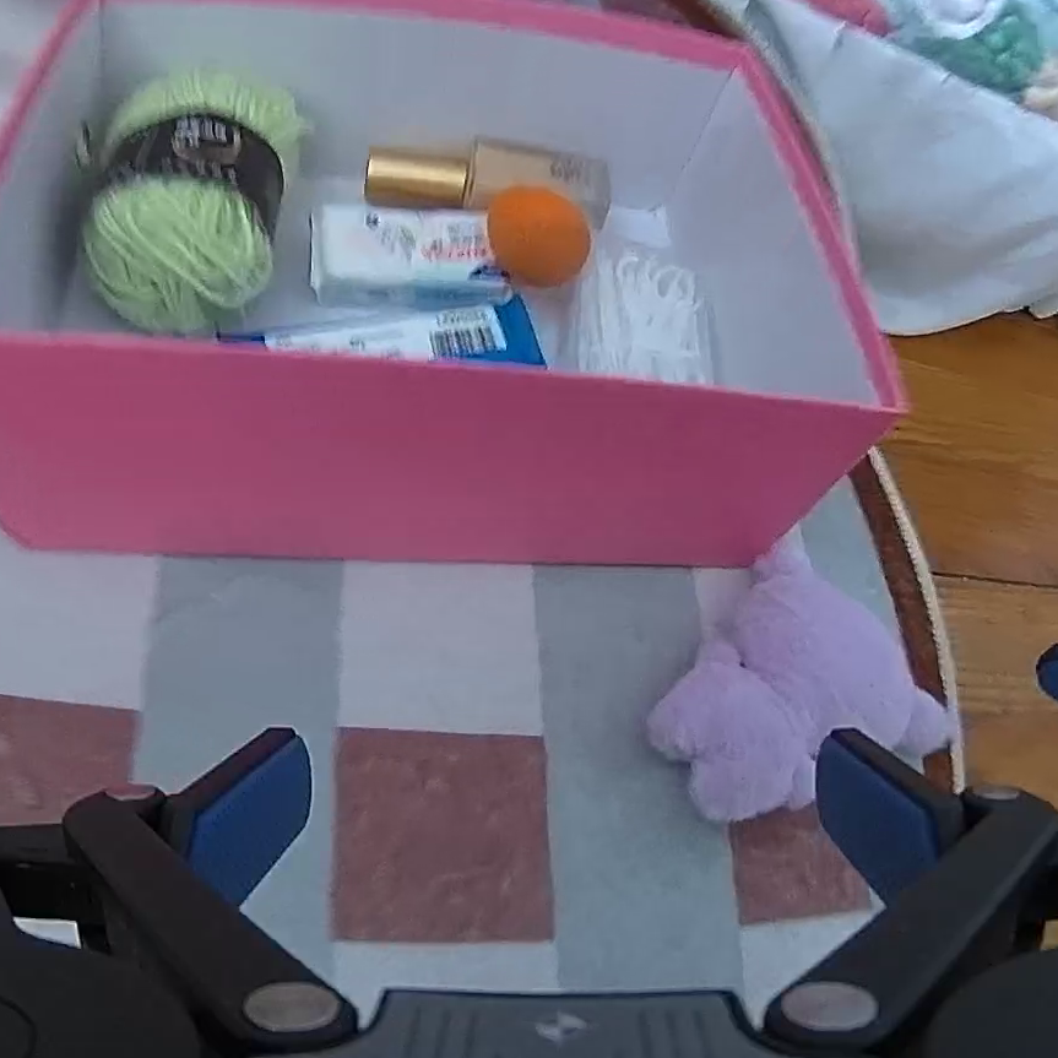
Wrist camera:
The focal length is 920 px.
Q1. Across, is the orange ball at (537,233) bigger than 1 in?
A1. yes

Q2. What's the z-distance of the purple plush toy from the camera? Tell me briefly.
A2. 11.4 in, roughly.

Q3. The green yarn ball at (185,202) and the white packet: which is further from the camera? Tell me briefly.
A3. The white packet lies farther out.

Q4. nearer the camera? the open pink box or the gold-capped bottle
Tell me briefly.
A4. The open pink box, I think.

Q5. I'd like to know the distance between the purple plush toy at (792,693) and the orange ball at (537,233). Tell me briefly.
A5. Estimated: 7.8 in.

